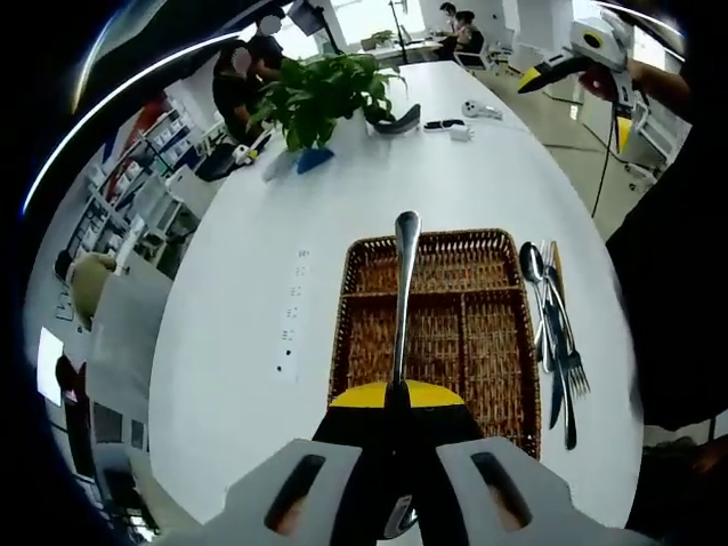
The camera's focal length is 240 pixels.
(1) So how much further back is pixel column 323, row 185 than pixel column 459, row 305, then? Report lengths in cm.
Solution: 27.7 cm
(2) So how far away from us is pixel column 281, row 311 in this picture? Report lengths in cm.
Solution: 42.9 cm
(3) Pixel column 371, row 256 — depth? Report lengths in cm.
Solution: 40.9 cm
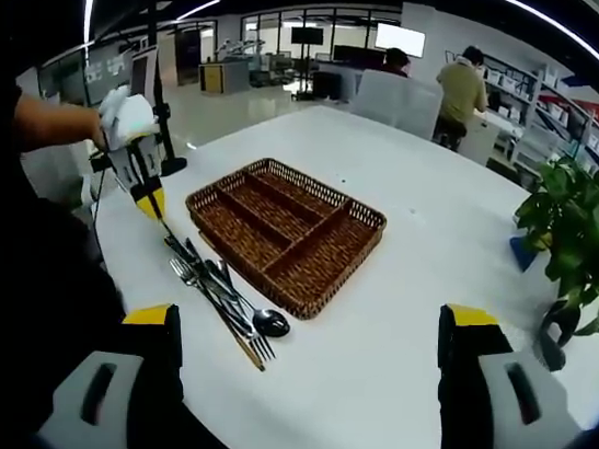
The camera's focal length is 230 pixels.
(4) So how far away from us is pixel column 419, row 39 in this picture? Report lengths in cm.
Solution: 194.8 cm
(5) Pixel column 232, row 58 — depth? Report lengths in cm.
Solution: 450.5 cm
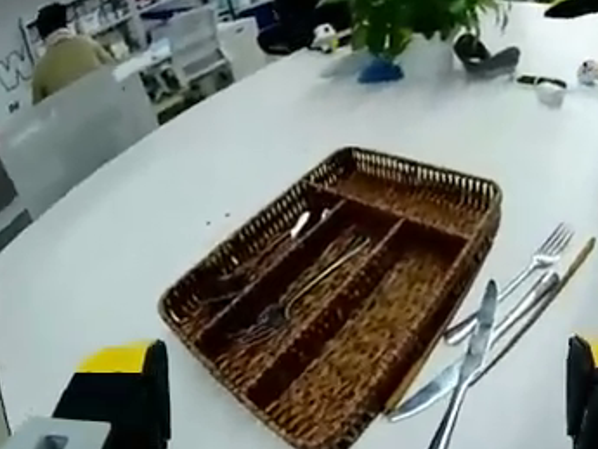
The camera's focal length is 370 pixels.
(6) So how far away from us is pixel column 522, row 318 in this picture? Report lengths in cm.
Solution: 29.9 cm
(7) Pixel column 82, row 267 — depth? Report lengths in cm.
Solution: 58.0 cm
